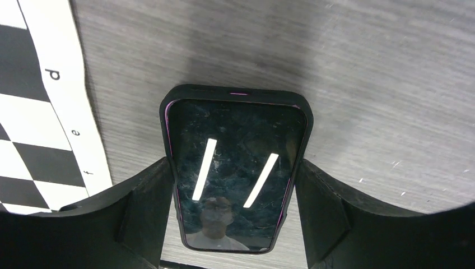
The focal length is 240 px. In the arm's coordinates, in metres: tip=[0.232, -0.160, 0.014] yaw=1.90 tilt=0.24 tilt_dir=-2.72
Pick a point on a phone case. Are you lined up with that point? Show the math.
Phone case: pixel (192, 92)
Going straight down, the gripper lands at: (232, 164)
Error right in the image: about -0.018 m
Error up in the image: about 0.052 m
Image right, in the arm's axes = (cos(yaw), sin(yaw)) = (cos(1.90), sin(1.90)) = (-0.323, 0.946)
Image up, in the arm's axes = (-sin(yaw), cos(yaw)) = (-0.946, -0.323)
Move = error right * image right + error up * image up = -0.018 * (-0.323, 0.946) + 0.052 * (-0.946, -0.323) = (-0.043, -0.034) m
Target = tip + move = (0.232, -0.160) + (-0.043, -0.034) = (0.189, -0.194) m
Distance to move = sqrt((-0.043)^2 + (-0.034)^2) = 0.055 m
Lined up (within 0.02 m)? 0.055 >= 0.02, so no
